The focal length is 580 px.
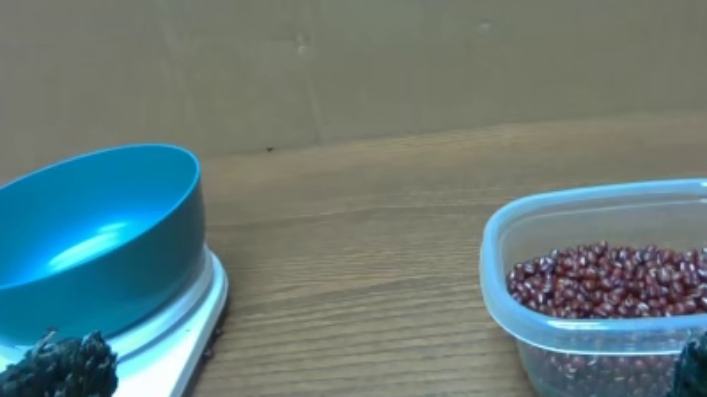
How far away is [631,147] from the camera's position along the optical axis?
51.2 cm

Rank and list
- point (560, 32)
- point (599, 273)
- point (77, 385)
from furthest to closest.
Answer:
point (560, 32) → point (599, 273) → point (77, 385)

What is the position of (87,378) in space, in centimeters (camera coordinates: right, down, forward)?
(-4.0, 2.7, 9.3)

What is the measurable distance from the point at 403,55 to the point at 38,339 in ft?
1.335

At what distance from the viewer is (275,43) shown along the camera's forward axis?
1.981 feet

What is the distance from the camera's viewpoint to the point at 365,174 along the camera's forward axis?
1.863 ft

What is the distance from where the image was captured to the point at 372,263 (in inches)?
17.23

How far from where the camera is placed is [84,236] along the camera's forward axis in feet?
1.468

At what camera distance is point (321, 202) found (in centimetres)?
53.4

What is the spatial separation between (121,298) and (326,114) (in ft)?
1.135

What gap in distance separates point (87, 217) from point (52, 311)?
141 mm

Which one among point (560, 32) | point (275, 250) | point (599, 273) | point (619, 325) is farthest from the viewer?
point (560, 32)

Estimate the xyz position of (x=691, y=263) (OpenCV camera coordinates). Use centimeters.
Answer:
(18.7, 3.6, 30.7)

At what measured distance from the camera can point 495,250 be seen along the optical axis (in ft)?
1.002

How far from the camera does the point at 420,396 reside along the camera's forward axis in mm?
322

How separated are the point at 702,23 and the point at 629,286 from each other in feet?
1.208

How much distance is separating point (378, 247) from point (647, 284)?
0.209 metres

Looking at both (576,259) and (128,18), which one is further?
(128,18)

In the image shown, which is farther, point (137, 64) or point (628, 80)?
point (137, 64)

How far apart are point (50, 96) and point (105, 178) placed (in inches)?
11.79

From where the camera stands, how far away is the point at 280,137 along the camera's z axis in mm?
657

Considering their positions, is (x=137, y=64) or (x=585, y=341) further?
(x=137, y=64)

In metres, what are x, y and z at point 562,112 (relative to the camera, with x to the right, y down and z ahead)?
(0.221, -0.091, 0.589)
